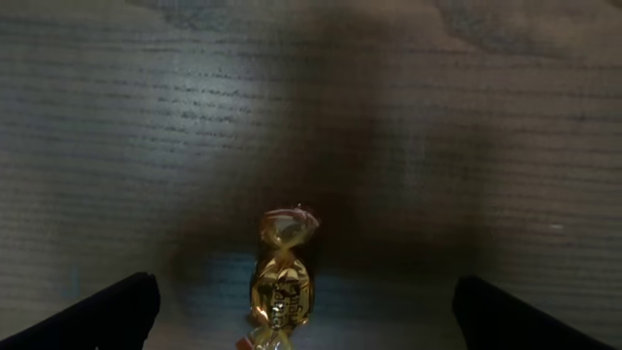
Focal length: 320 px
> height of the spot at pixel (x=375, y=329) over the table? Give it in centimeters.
~0.0 cm.
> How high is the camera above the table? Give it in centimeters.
~10.3 cm.
